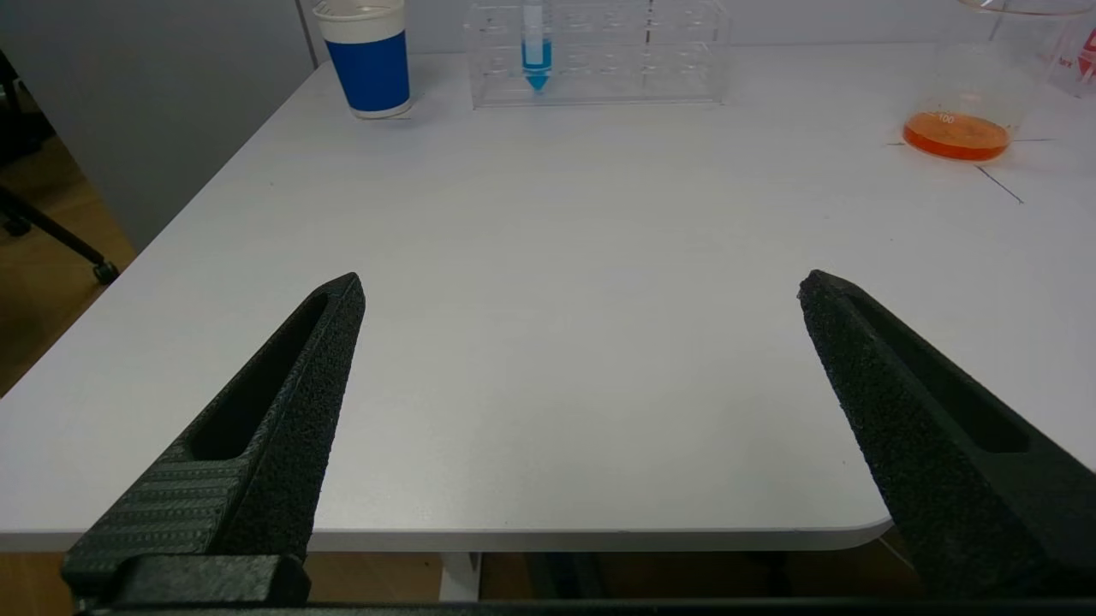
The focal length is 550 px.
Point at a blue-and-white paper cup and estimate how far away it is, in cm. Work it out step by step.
Location: (366, 56)
Opposite edges: (331, 60), (407, 56)
Apparent span = √((407 − 331)² + (60 − 56)²) = 76 px
Real span ≈ 6.8 cm
Depth = focal length × real span ÷ apparent span = 550 × 6.8 ÷ 76 = 49.2 cm
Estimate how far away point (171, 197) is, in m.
0.91
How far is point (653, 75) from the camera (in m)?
0.56
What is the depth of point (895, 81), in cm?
56.7
